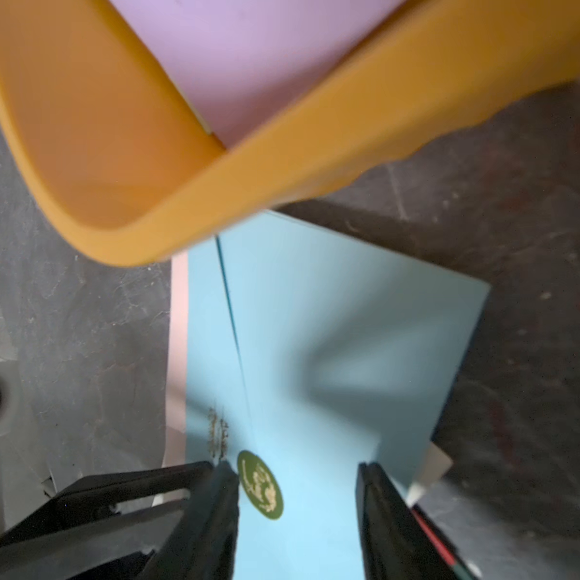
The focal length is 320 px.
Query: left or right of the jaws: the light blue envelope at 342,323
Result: To center on the light blue envelope at 342,323, the arm must translate right.
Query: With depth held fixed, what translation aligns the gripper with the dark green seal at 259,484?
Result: For a straight-on approach to the dark green seal at 259,484, shift the end effector 2.0 centimeters left and 4.7 centimeters down.
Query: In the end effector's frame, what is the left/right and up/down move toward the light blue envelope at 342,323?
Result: The alignment correction needed for the light blue envelope at 342,323 in the tool frame is 1.2 centimeters right and 3.4 centimeters up.
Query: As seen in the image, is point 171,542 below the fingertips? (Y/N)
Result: Y.
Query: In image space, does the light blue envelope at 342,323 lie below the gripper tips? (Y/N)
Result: N.
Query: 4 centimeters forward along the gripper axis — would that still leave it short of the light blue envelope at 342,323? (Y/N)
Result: N
